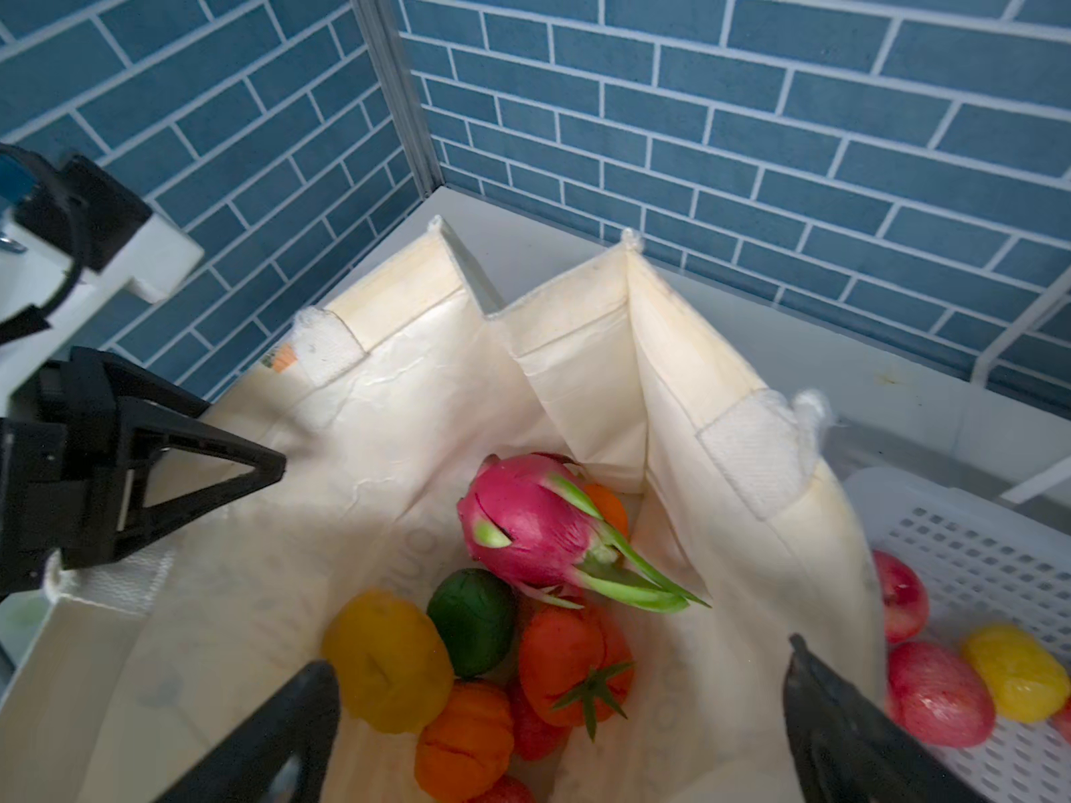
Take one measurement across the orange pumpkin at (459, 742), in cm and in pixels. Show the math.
Real size ≈ 6.0 cm
Edges: (418, 742), (513, 742)
Size in the image = 513 − 418 = 95 px
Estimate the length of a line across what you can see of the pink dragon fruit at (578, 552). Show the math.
Real size ≈ 6.9 cm
Edges: (535, 598), (608, 522)
Size in the image = √((608 − 535)² + (598 − 522)²) = 105 px
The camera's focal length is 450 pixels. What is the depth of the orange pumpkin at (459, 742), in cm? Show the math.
Distance from the camera = focal length × real size / size in the image = 450 × 6.0 / 95 = 28.4 cm
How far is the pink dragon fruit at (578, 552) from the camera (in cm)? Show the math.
Distance from the camera = focal length × real size / size in the image = 450 × 6.9 / 105 = 29.6 cm
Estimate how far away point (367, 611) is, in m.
0.276
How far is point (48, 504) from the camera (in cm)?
16.2
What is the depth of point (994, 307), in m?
0.435
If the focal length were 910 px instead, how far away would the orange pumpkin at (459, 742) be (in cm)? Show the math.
Distance from the camera = focal length × real size / size in the image = 910 × 6.0 / 95 = 57.5 cm
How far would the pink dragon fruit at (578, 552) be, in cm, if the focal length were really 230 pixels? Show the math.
Distance from the camera = focal length × real size / size in the image = 230 × 6.9 / 105 = 15.1 cm
